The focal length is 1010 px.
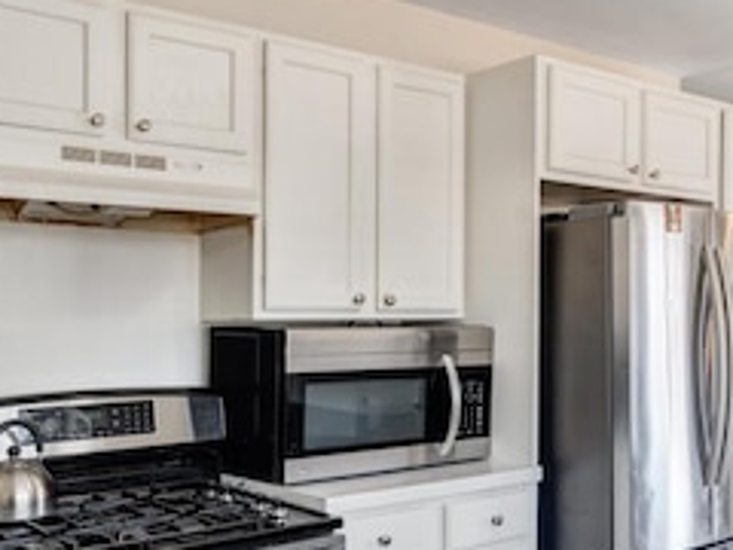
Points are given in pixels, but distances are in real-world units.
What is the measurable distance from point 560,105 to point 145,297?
4.43 feet

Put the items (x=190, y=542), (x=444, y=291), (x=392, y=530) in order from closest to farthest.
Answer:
(x=190, y=542)
(x=392, y=530)
(x=444, y=291)

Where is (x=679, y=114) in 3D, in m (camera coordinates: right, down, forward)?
(1.06, -0.53, 3.44)

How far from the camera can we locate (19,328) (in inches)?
101

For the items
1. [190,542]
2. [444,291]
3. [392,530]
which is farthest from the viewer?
[444,291]

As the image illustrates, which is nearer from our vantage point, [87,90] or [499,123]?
[87,90]

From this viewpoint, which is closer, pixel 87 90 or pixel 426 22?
pixel 87 90

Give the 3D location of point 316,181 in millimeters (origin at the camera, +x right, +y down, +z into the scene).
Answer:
(-134, -246, 2781)

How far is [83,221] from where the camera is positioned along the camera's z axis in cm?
262

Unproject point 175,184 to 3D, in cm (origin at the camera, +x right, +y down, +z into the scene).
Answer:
(-45, -21, 245)

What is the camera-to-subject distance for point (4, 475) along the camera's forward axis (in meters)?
2.21

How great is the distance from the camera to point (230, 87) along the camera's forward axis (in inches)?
103

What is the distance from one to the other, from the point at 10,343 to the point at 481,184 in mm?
1452

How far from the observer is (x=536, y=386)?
2945 mm

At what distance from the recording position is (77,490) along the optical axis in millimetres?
2509

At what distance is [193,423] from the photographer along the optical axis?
2.72m

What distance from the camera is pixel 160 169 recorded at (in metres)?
2.48

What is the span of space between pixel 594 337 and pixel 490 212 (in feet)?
1.70

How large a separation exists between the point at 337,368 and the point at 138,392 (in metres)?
0.53

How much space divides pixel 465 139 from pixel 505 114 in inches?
6.2

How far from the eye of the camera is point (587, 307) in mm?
2887

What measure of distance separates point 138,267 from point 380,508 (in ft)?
3.06

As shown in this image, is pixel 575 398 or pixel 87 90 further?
pixel 575 398
